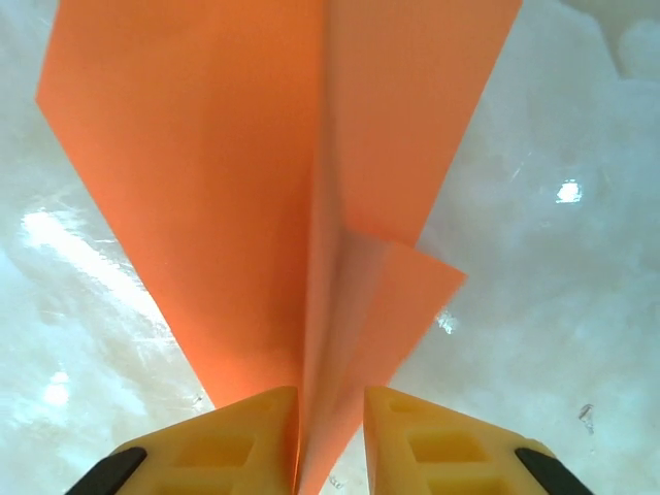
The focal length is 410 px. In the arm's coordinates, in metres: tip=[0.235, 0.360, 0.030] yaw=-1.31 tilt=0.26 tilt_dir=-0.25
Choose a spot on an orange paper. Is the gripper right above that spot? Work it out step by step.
Orange paper: at (262, 146)
Where the gripper would land: (323, 365)
Error right in the picture ≈ -0.014 m
Error up in the picture ≈ 0.057 m
Picture right, in the arm's axes = (cos(yaw), sin(yaw)) = (cos(-1.31), sin(-1.31)) = (0.258, -0.966)
Picture up, in the arm's axes = (-sin(yaw), cos(yaw)) = (0.966, 0.258)
Move = error right × picture right + error up × picture up = -0.014 × (0.258, -0.966) + 0.057 × (0.966, 0.258) = (0.051, 0.028) m
New position = tip + move = (0.235, 0.360) + (0.051, 0.028) = (0.286, 0.388) m
Distance to move = √(0.051² + 0.028²) = 0.058 m
Lined up (within 0.02 m)? 0.058 ≥ 0.02, so no
